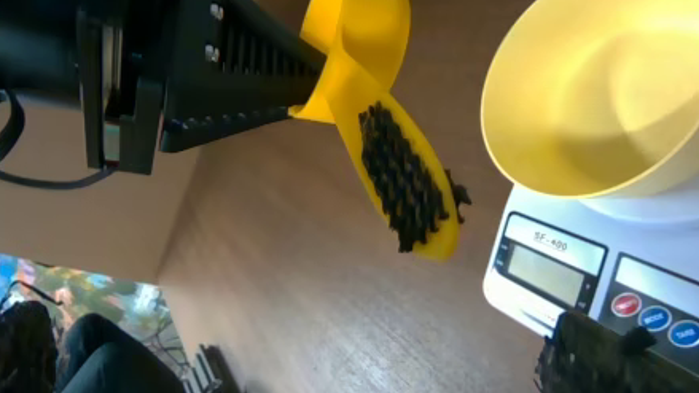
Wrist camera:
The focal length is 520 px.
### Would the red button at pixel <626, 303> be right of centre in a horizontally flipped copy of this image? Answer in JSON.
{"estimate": "no"}

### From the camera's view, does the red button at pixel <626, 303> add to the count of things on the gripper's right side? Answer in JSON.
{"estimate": "yes"}

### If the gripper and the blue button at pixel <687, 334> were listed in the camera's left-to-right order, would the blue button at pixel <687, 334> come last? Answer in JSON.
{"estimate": "yes"}

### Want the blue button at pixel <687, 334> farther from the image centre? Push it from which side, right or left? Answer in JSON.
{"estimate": "left"}

